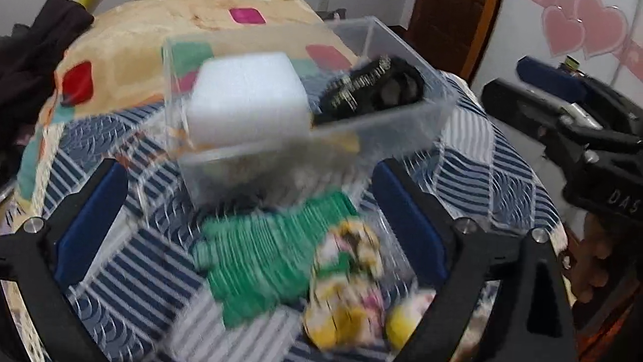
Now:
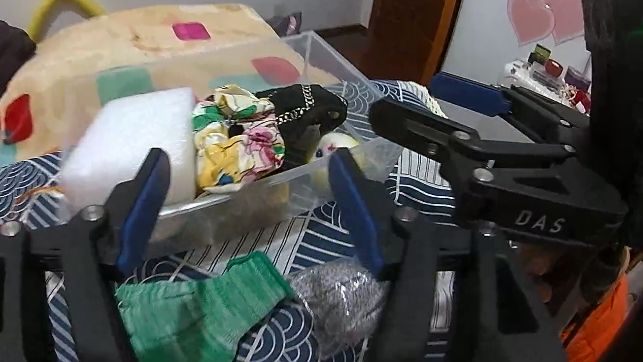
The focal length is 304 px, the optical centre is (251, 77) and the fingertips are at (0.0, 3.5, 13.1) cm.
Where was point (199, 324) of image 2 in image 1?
[283, 254]
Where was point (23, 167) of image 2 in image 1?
[101, 120]
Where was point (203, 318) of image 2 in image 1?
[287, 249]
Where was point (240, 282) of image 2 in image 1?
[320, 216]
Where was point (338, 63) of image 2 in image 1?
[401, 47]
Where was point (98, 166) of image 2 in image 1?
[222, 101]
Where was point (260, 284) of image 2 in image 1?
[338, 217]
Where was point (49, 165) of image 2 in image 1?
[131, 117]
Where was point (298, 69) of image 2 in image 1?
[349, 58]
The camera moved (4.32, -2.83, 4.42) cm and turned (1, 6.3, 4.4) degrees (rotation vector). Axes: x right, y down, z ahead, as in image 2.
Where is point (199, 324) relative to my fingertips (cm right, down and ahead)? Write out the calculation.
Match in image 1: (283, 254)
Lens distortion: too large to triangulate
Depth ≈ 13.9 cm
Right of the camera ≈ -3.2 cm
Down from the camera ≈ 15.2 cm
From the fingertips = (right, down, depth) - fingertips = (-3.2, 15.2, 13.9) - (0.0, 3.5, 13.1) = (-3.2, 11.7, 0.8) cm
Between the fingers? no
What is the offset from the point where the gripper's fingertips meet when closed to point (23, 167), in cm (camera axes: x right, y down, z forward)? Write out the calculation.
Match in image 1: (101, 120)
Lens distortion: too large to triangulate
Depth ≈ 23.7 cm
Right of the camera ≈ -23.5 cm
Down from the camera ≈ 9.3 cm
From the fingertips = (right, down, depth) - fingertips = (-23.5, 9.3, 23.7) - (0.0, 3.5, 13.1) = (-23.5, 5.8, 10.6) cm
Between the fingers? no
